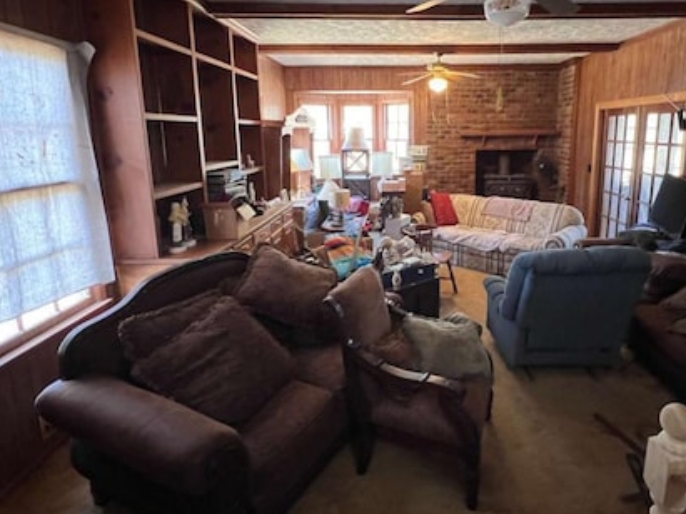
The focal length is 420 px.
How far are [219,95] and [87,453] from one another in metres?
2.97

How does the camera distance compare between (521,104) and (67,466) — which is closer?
(67,466)

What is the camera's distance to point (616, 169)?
467cm

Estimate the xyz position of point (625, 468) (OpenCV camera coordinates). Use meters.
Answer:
(1.37, 1.01, 1.98)

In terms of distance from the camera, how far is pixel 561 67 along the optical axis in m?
5.75

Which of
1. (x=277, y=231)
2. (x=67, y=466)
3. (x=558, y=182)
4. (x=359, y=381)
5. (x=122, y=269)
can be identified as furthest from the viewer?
(x=558, y=182)

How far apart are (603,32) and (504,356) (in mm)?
3494

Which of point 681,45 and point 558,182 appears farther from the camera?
point 558,182

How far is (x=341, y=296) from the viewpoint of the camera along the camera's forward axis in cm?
205

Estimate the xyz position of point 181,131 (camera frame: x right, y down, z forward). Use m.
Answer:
(-1.18, -0.97, 3.29)

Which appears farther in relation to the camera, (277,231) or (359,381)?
(277,231)

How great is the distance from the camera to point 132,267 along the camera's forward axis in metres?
2.86

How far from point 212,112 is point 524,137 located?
186 inches

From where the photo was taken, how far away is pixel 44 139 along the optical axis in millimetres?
2220

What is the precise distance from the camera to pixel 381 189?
5.80m

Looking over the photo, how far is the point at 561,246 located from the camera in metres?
4.15

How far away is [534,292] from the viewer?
244cm

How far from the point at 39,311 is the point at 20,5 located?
147 cm

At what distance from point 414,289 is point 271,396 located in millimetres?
1551

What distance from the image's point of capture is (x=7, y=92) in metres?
2.02

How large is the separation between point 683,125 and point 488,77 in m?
3.30

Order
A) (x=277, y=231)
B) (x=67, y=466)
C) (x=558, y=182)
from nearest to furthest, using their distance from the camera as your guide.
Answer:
1. (x=67, y=466)
2. (x=277, y=231)
3. (x=558, y=182)

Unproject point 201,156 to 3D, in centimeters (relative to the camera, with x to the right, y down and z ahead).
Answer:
(-103, -78, 329)
